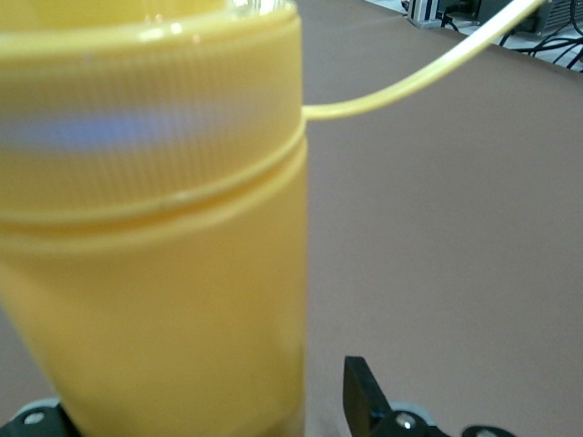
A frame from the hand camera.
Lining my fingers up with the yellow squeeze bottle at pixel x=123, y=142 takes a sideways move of 1.8 centimeters to the left.
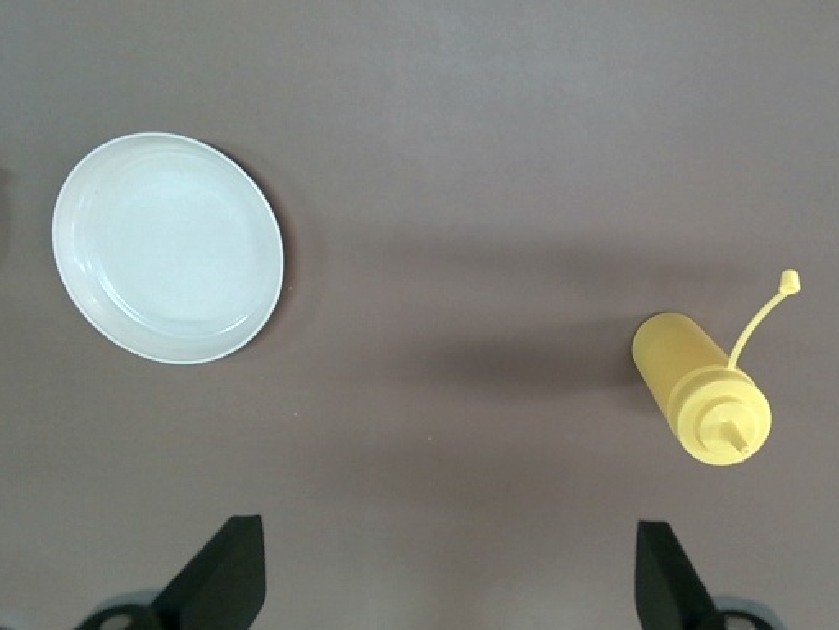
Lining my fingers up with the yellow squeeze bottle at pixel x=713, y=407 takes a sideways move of 12.3 centimeters to the right.
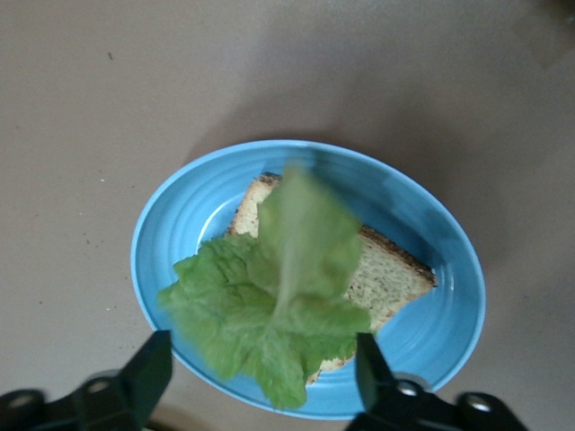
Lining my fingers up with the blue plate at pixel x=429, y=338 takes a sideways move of 9.0 centimeters to the right.
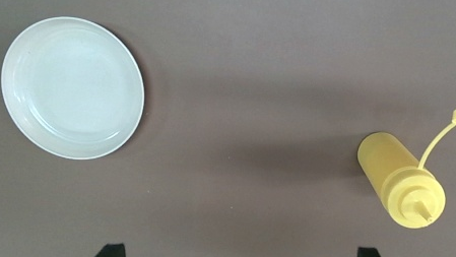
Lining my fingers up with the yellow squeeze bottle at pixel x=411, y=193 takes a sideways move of 13.0 centimeters to the right.
